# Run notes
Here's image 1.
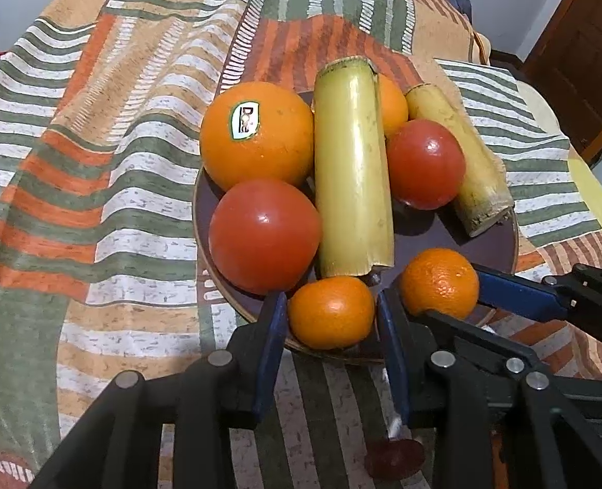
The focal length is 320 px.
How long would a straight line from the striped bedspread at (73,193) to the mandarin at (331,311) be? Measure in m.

0.180

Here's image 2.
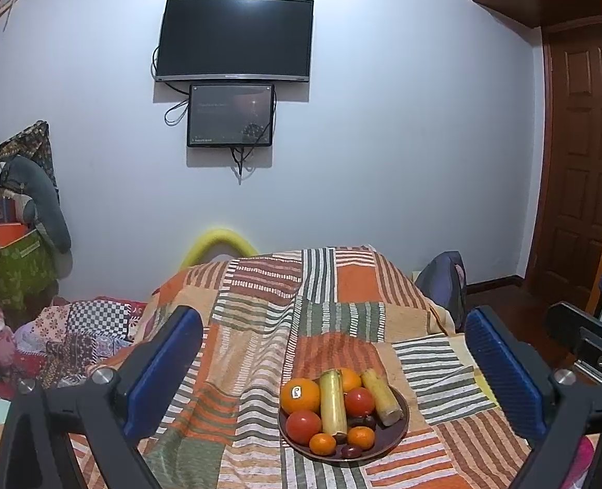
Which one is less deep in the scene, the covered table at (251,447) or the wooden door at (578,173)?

covered table

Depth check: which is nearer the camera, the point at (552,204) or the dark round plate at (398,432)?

dark round plate at (398,432)

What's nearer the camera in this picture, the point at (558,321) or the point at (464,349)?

point at (558,321)

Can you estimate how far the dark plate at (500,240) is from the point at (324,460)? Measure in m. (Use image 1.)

0.154

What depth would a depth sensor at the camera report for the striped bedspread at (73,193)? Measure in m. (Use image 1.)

0.170

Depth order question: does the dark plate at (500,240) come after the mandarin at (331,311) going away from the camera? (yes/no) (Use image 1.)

Yes.

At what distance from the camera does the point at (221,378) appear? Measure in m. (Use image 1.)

0.075

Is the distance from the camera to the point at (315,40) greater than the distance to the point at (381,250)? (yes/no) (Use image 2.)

No.

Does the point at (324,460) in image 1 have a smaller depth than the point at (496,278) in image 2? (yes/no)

Yes.

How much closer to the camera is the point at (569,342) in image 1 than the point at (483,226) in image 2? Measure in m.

1.701

